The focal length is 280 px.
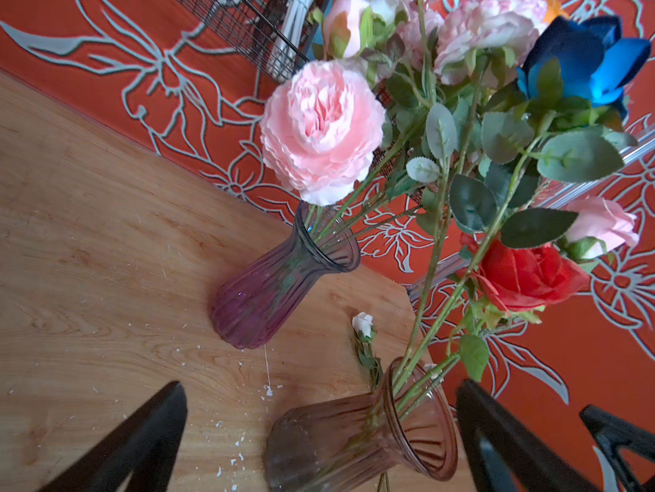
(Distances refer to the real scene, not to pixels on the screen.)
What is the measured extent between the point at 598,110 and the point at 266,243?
51.6 centimetres

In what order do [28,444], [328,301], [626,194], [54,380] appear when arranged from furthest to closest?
[626,194] → [328,301] → [54,380] → [28,444]

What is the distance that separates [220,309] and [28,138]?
13.52 inches

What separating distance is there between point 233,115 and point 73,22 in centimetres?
24.4

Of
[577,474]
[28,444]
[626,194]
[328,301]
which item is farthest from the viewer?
[626,194]

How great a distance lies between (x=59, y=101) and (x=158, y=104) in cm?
14.3

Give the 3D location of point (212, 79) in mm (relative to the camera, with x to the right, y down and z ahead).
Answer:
(-200, -270, 461)

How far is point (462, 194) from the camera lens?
0.212 m

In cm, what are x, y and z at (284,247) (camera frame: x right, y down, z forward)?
(-5.4, 0.1, 34.1)

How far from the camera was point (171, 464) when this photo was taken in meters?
0.088

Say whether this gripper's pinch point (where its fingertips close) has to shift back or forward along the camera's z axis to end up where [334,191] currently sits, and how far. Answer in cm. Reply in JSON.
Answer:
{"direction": "forward", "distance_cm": 7.3}

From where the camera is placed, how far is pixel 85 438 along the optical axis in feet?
0.842

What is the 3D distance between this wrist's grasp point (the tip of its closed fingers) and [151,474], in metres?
0.052

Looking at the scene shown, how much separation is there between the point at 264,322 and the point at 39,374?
222mm

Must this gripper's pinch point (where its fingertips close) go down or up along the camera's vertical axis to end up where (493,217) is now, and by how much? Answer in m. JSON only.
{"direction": "up", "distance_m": 0.068}

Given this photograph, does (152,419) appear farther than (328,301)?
No

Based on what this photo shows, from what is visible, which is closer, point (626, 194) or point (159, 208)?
point (159, 208)

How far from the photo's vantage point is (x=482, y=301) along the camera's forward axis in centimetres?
21.7

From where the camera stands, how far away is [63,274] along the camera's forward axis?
0.310 metres

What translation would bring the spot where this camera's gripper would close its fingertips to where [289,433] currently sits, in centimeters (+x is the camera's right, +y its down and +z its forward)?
(-4.3, 16.5, 24.6)

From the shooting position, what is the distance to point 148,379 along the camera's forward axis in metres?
0.314

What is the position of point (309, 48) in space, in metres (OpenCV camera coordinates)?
(-0.023, -0.230, 0.335)

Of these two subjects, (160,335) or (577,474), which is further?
(160,335)

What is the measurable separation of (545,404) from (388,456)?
2.020 feet

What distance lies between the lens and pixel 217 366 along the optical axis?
1.235 ft

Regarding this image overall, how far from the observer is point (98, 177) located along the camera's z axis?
0.401 m

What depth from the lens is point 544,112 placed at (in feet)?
0.616
